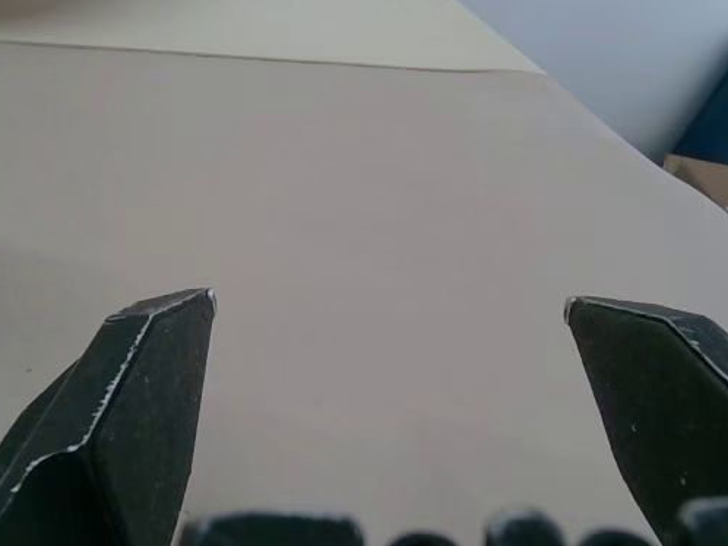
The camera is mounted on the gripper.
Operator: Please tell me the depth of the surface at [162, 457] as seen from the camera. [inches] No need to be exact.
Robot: 3 in
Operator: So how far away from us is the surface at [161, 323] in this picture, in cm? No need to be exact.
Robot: 8 cm
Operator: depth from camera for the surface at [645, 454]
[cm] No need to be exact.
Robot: 8 cm
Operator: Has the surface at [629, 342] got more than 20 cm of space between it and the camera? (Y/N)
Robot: N
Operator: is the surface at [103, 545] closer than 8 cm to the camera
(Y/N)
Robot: Y
